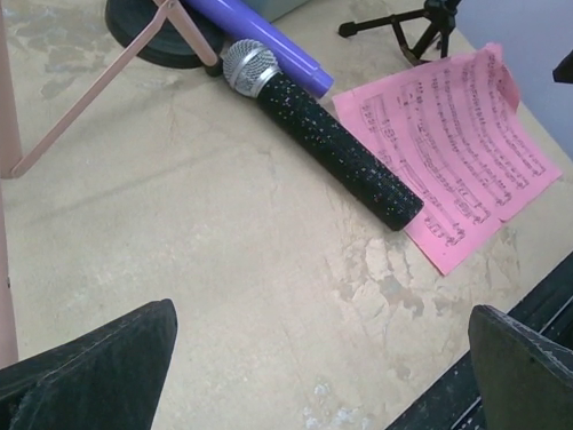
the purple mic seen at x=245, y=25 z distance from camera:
19.2 inches
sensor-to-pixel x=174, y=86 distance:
18.6 inches
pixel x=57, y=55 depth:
17.6 inches
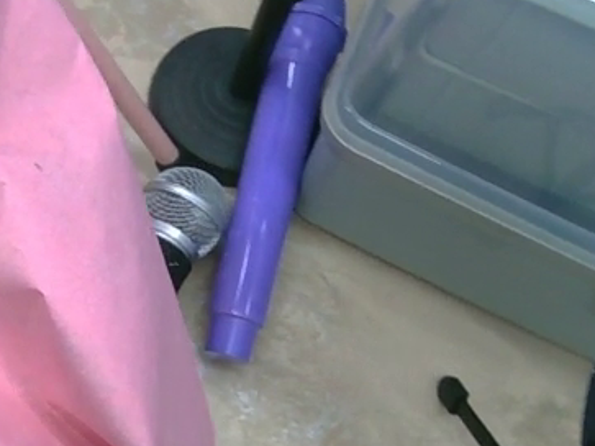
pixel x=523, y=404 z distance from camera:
17.2 inches
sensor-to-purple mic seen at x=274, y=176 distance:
15.7 inches
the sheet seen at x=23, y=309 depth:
4.4 inches
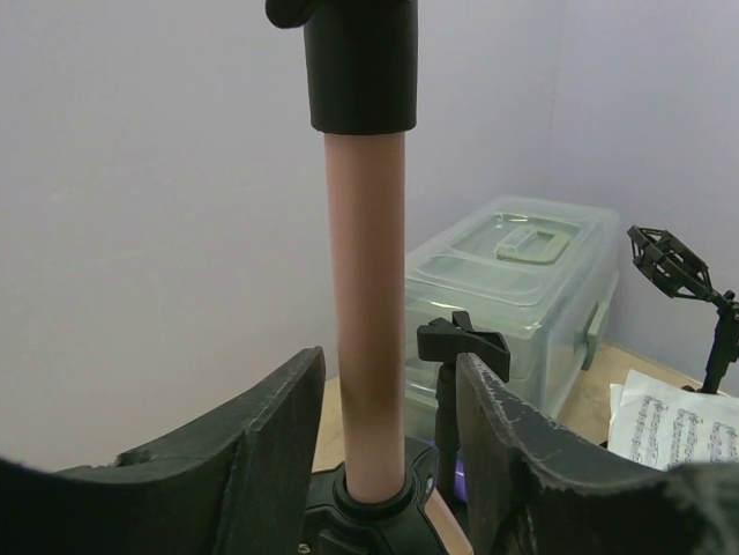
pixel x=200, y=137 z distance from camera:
20.3 inches
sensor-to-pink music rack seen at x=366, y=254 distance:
4.7 inches
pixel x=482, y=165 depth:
29.8 inches
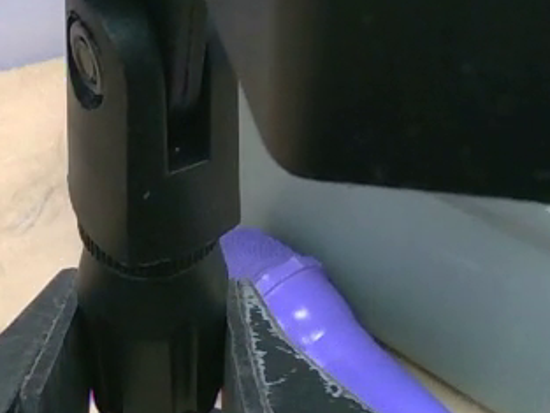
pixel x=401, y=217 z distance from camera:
9.6 inches
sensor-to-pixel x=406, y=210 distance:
9.4 inches
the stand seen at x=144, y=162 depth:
3.7 inches
